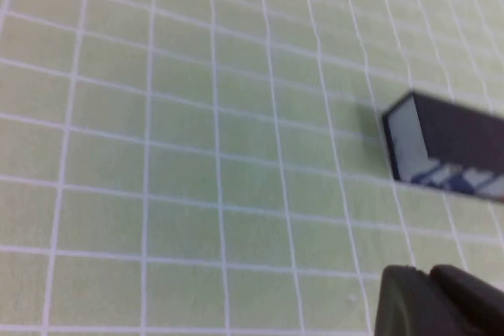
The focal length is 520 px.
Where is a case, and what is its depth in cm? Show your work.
Position in the image: (452, 145)
Endpoints: (437, 188), (453, 104)
Span in the image = √((453 − 437)² + (188 − 104)²) = 86 px
Real span ≈ 6.7 cm
Distance = focal length × real span / span in the image = 520 × 6.7 / 86 = 40.5 cm
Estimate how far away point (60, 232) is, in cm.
26.5
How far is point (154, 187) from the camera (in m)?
0.302
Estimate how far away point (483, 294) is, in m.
0.096
